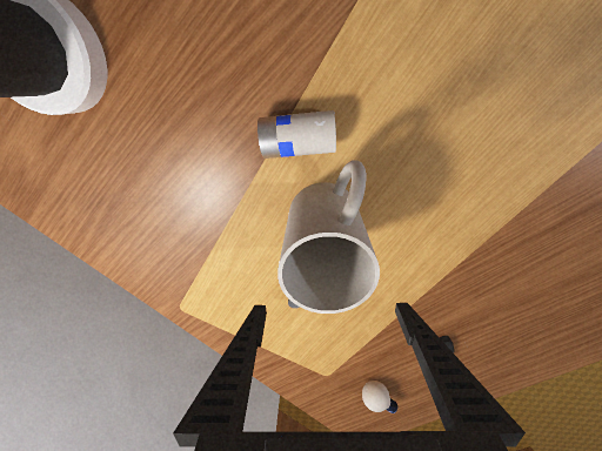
Input: Please compute the straight-line distance between the bulb at x=378, y=397 and the mug at x=328, y=260. A rough figure will do.
Output: 24 cm.
Input: distance camera the mug at x=328, y=260
A rough figure will do.
Output: 26 cm.
Input: Tell me the distance between the spot at x=363, y=138 and the battery at x=298, y=134. A rough figure will do.
Output: 7 cm.
Input: Is the battery at x=298, y=134 or the spot at x=142, y=179 the nearer one?
Output: The battery at x=298, y=134.
